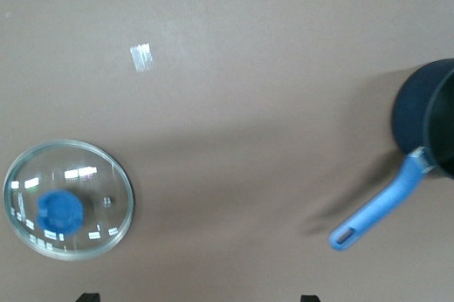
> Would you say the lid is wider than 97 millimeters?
Yes
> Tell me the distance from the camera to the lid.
Looks like 423 millimeters.
